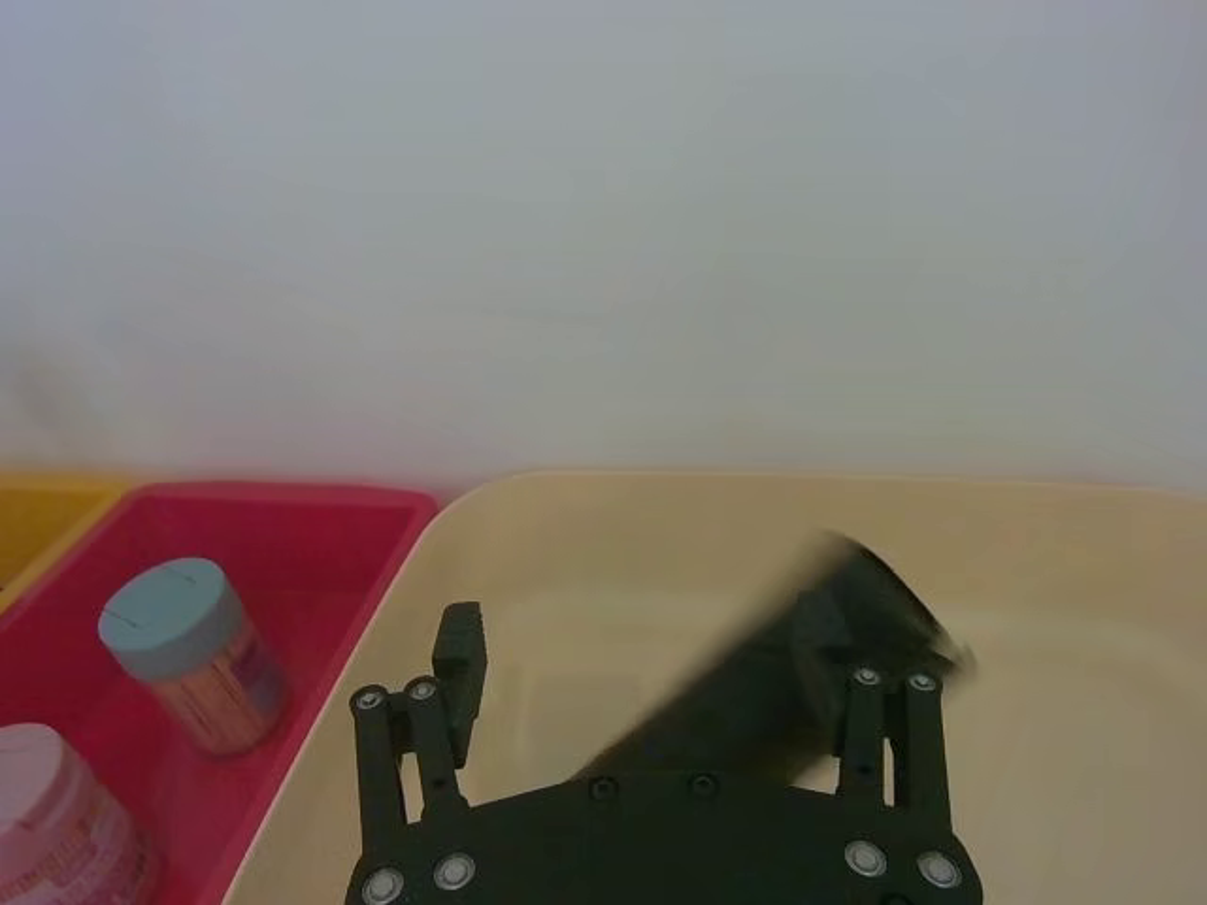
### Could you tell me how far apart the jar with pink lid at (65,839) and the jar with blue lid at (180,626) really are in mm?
approx. 77mm

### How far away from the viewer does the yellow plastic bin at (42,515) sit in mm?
approx. 416mm

